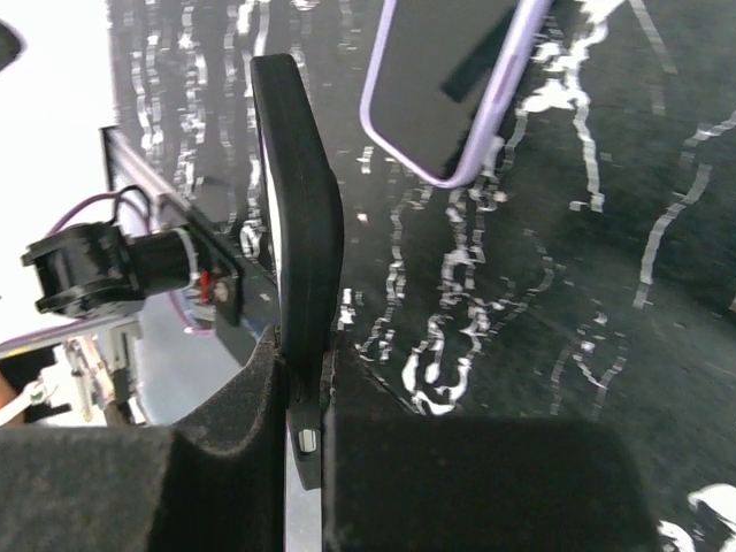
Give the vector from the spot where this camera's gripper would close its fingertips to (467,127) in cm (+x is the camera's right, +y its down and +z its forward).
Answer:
(5.9, -8.2, 6.7)

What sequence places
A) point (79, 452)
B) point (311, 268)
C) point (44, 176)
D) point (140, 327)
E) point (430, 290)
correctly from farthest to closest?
1. point (140, 327)
2. point (44, 176)
3. point (430, 290)
4. point (311, 268)
5. point (79, 452)

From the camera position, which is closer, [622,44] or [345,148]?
[622,44]

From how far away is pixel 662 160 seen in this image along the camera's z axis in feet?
0.57

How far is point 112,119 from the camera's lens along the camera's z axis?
663 millimetres

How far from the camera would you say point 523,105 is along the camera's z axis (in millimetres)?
207

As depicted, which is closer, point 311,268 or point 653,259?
point 311,268

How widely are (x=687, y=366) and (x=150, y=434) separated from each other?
0.20m

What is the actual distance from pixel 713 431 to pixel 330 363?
152 mm

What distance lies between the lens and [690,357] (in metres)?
0.18

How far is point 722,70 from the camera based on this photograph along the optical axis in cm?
15.6

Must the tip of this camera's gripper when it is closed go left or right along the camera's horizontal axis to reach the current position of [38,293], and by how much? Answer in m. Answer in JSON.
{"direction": "left", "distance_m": 0.276}

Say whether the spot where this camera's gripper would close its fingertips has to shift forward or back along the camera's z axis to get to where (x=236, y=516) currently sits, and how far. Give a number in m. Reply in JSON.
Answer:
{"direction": "back", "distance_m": 0.093}

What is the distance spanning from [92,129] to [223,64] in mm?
396

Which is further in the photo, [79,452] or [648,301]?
[648,301]

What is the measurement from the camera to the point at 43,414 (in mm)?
1314

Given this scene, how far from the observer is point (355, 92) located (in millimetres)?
280

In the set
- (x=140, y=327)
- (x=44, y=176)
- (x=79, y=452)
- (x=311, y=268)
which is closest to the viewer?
(x=79, y=452)

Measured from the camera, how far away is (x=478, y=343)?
0.832 feet

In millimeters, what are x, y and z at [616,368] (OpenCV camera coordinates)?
(98, 37, 202)

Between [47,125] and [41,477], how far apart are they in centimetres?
75.9

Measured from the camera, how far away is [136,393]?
98.1 centimetres

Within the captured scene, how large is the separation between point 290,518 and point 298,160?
0.07 metres

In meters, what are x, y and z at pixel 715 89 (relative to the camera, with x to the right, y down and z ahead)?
(0.106, -0.057, 0.158)

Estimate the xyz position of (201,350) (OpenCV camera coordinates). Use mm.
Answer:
(-203, 90, 595)

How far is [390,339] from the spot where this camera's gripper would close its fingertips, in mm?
164

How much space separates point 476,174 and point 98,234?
1.183 ft
